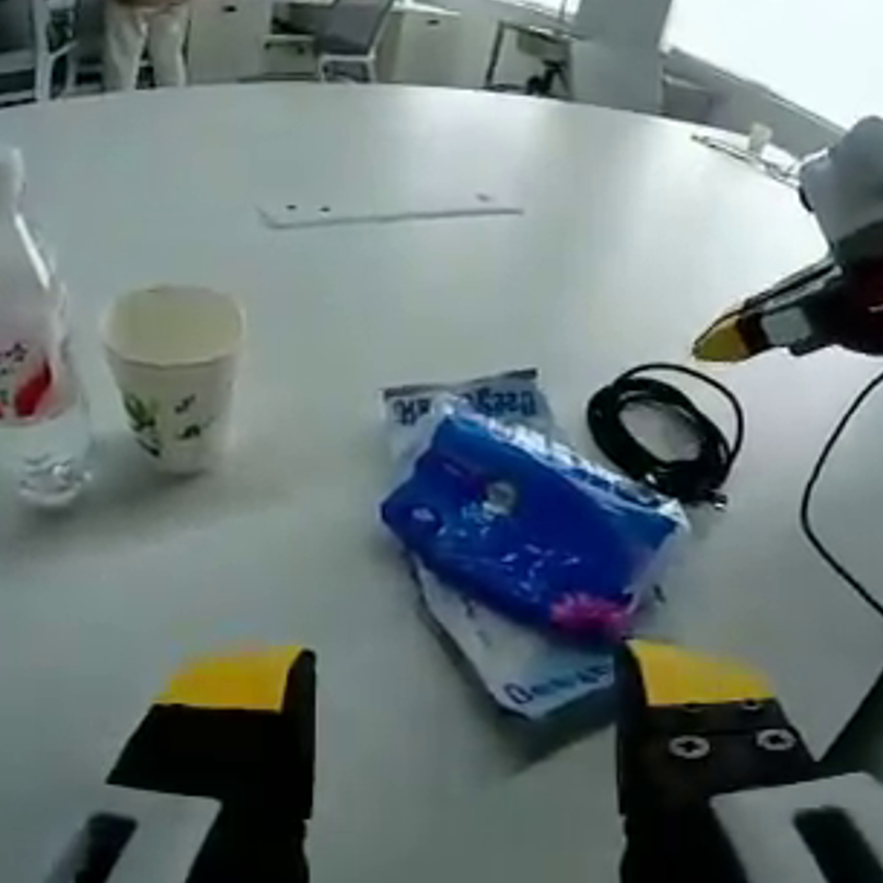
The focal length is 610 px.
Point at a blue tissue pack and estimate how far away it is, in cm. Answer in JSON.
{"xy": [548, 537], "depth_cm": 28.8}
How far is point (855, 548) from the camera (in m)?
0.356
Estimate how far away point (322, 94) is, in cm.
98.2
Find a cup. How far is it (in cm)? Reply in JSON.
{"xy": [169, 334], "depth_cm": 29.3}
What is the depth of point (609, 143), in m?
1.113
